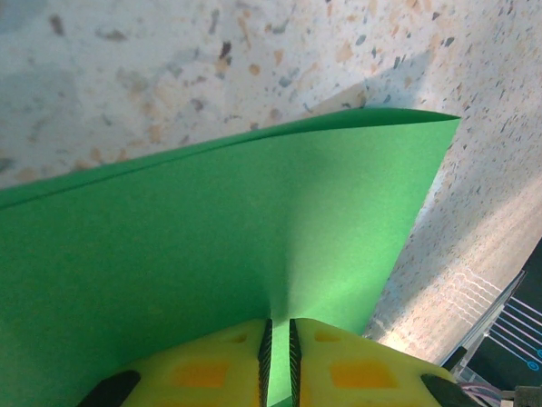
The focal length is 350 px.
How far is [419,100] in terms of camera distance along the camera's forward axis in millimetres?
90

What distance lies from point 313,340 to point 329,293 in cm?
2.9

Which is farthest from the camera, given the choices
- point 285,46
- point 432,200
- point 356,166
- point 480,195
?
point 480,195

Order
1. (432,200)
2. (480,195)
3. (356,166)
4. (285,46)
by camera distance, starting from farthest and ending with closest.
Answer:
(480,195) > (432,200) > (356,166) > (285,46)

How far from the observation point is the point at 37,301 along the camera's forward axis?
0.048 metres

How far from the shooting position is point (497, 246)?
284mm

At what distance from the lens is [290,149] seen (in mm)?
64

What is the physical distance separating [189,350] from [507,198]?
8.86 inches

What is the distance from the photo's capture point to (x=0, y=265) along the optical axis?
4.2 cm

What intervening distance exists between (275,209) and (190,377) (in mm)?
34

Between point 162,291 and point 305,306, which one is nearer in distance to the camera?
point 162,291

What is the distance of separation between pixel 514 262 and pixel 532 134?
0.989 ft

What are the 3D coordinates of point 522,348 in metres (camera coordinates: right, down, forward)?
(0.465, 0.268, 0.641)

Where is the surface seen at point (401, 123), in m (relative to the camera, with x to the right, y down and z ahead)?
(0.031, -0.019, 0.083)

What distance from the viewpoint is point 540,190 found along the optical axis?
0.955 feet

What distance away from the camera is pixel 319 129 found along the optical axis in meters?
0.068

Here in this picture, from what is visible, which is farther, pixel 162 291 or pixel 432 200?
pixel 432 200

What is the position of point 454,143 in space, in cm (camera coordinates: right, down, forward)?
(6.2, -2.1, 11.9)

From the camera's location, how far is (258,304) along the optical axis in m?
0.082

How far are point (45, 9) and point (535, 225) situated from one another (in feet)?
1.531

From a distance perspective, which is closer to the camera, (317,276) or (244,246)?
(244,246)

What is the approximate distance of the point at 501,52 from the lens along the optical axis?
0.108 m

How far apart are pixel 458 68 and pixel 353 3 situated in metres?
0.051
